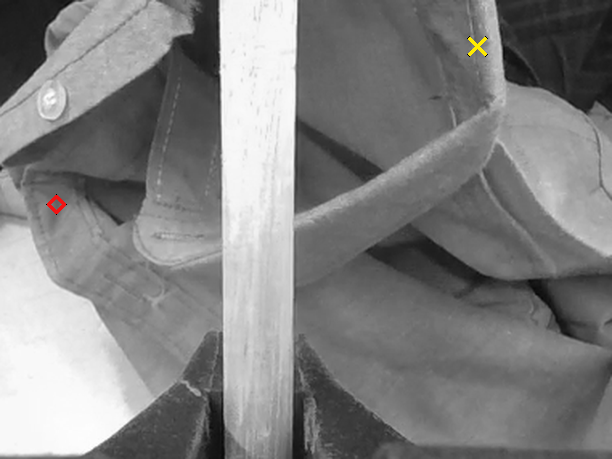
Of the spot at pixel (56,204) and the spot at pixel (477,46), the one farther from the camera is the spot at pixel (56,204).
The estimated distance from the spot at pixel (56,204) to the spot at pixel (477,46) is 16 centimeters.
